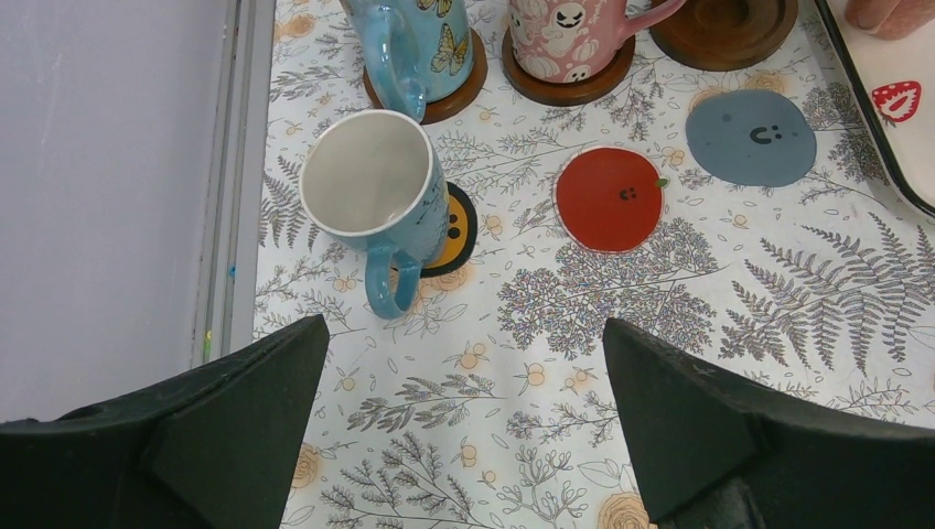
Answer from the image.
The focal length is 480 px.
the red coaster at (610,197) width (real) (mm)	77
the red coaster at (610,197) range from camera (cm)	35.3
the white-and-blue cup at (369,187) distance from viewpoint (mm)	331
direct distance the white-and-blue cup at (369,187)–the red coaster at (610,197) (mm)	176
